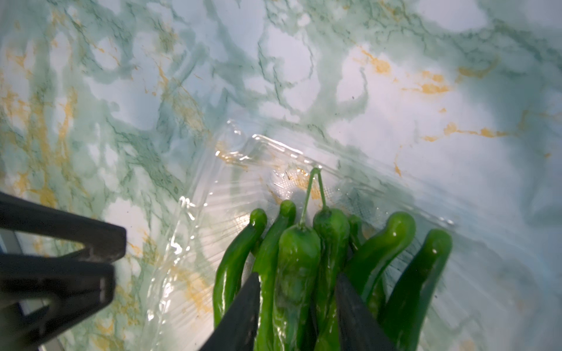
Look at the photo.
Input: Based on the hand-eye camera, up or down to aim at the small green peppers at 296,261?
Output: up
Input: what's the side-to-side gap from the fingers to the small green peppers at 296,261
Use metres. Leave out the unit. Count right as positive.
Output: +0.003
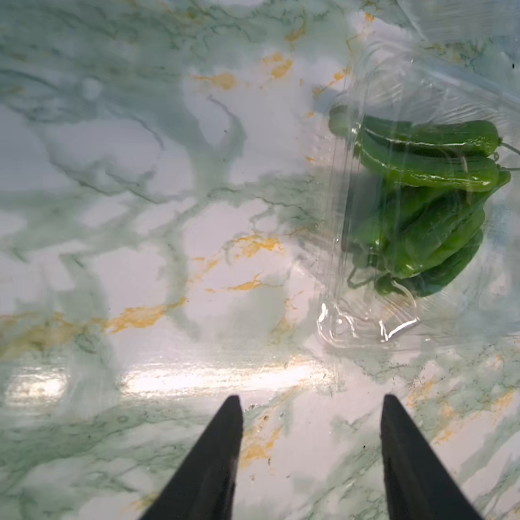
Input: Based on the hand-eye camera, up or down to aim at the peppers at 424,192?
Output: up
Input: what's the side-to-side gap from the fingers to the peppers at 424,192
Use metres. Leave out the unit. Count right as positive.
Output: +0.070
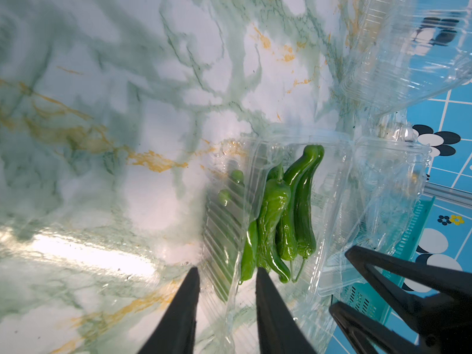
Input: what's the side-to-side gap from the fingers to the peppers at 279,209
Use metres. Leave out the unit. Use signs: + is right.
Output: +0.045
